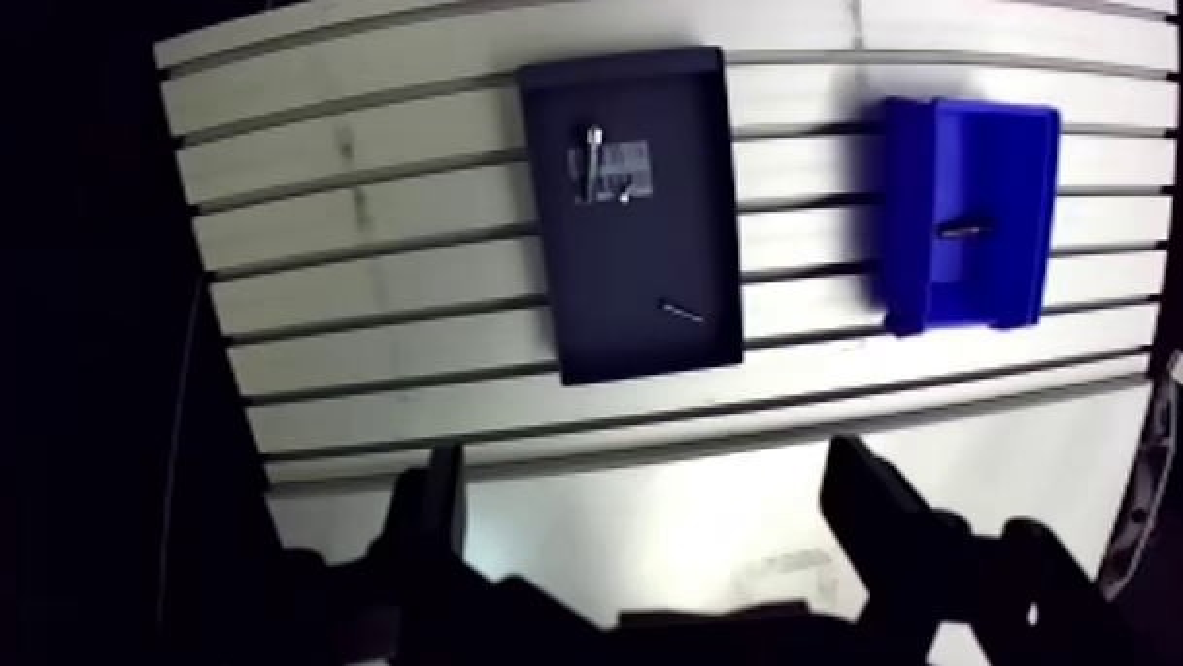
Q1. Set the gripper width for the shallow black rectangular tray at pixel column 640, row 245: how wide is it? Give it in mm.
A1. 128 millimeters

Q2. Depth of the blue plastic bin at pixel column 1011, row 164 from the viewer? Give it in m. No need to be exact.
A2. 0.42 meters

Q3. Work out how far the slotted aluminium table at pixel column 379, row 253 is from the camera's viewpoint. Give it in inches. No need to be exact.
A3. 20 inches

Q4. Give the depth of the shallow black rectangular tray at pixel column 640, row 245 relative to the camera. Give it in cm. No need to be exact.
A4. 48 centimeters

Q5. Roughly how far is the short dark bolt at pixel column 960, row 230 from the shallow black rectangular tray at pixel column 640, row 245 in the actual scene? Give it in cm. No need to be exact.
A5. 24 centimeters

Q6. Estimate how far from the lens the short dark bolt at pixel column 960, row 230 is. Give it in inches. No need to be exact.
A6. 18 inches

